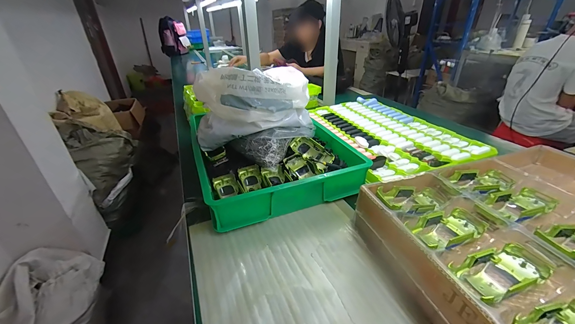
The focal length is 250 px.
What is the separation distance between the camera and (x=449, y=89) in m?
2.15

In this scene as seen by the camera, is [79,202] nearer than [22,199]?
No

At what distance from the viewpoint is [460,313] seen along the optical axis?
11.07 inches

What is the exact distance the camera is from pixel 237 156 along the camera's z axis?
679mm

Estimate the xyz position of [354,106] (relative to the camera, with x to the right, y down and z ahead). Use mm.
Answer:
(291, -242, 1087)

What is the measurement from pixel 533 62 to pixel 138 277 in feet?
8.31

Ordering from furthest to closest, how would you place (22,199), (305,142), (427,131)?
(22,199) → (427,131) → (305,142)

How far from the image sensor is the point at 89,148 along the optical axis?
1.42 metres

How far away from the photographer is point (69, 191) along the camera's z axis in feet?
3.76

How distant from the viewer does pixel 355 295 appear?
0.38m

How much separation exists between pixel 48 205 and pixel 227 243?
3.418 feet

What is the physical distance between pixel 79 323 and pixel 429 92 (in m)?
2.91

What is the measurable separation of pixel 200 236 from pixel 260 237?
120 mm

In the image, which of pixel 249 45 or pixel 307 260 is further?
pixel 249 45

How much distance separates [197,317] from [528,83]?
6.514 feet

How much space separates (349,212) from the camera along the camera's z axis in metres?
0.55

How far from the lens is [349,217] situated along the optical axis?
53.3cm

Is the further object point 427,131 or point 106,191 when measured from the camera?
point 106,191

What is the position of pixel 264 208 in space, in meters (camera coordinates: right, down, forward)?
(-0.046, 0.093, 0.504)

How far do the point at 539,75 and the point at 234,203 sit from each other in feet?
6.10

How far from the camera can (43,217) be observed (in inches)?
41.59

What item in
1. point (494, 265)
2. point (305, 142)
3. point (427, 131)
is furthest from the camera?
point (427, 131)

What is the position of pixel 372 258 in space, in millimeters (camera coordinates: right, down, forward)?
(147, 166, 436)
